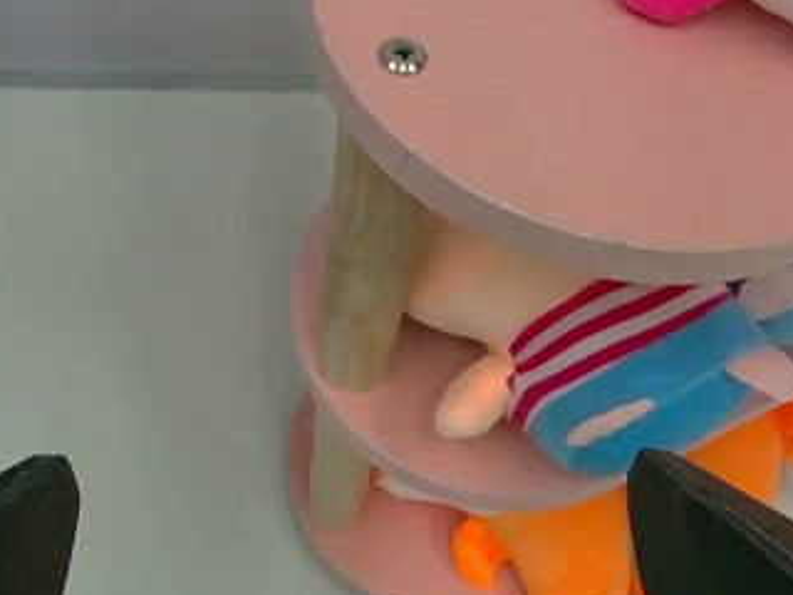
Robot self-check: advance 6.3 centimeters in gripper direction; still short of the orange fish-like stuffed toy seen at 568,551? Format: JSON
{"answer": true}
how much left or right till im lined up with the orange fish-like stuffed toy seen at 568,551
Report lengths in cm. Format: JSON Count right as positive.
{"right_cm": 11.1}
